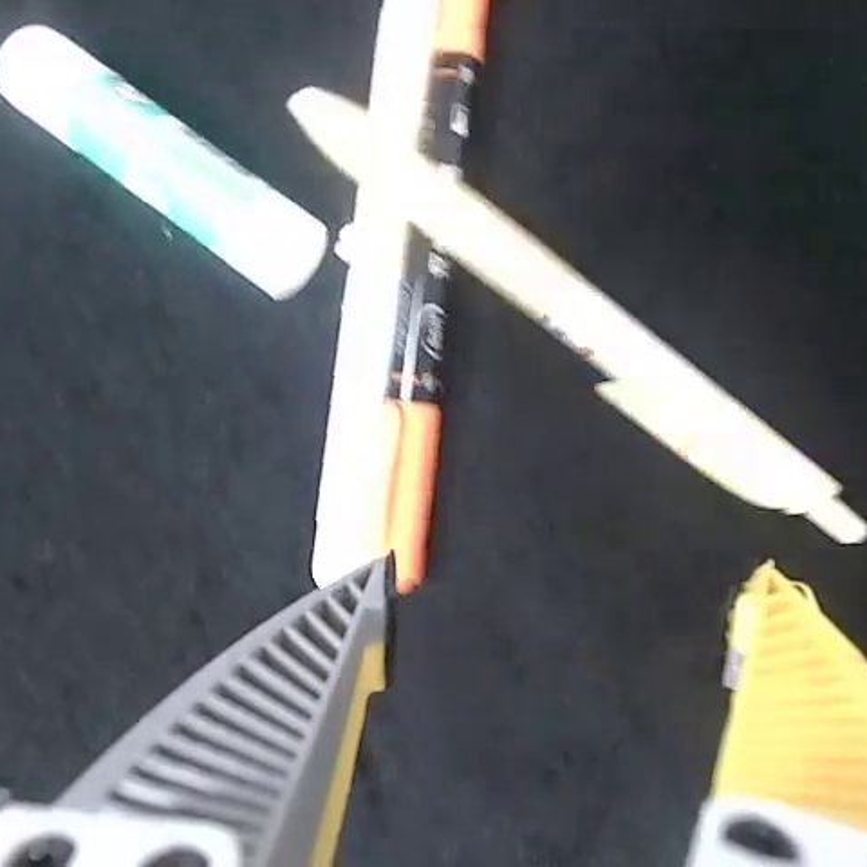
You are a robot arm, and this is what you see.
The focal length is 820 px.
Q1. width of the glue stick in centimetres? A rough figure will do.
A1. About 2 centimetres

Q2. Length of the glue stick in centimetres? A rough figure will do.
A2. About 10 centimetres

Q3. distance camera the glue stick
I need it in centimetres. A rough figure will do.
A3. About 19 centimetres

